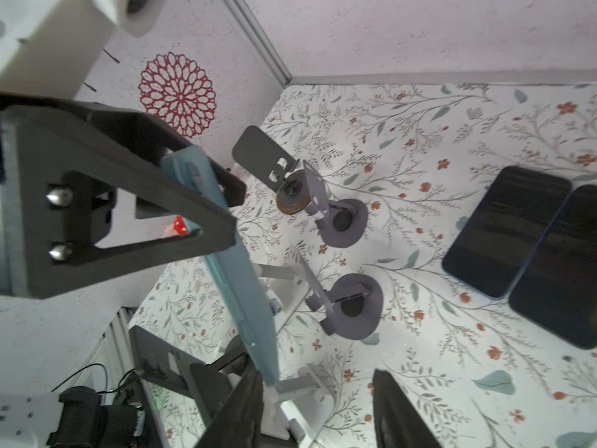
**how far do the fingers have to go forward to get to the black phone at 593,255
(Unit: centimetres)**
15.1 cm

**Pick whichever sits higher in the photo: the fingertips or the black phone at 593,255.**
The black phone at 593,255

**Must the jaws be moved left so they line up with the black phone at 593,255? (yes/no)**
No

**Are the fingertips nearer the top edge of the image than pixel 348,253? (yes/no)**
No

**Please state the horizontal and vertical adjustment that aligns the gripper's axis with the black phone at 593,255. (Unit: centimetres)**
Right by 26.2 cm, then down by 4.4 cm

